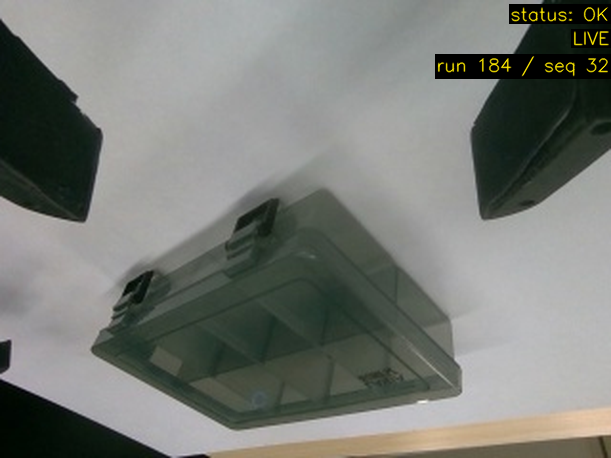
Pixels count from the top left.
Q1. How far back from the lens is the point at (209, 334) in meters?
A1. Approximately 0.27 metres

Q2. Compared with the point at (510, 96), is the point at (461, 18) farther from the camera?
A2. Yes

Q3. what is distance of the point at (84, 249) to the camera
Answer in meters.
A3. Approximately 0.28 metres

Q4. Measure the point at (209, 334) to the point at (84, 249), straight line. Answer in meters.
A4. Approximately 0.10 metres

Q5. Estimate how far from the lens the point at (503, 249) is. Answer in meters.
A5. Approximately 0.20 metres

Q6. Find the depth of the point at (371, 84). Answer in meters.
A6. Approximately 0.16 metres

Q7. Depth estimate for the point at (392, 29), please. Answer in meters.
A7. Approximately 0.14 metres

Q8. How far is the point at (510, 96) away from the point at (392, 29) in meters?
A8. Approximately 0.08 metres

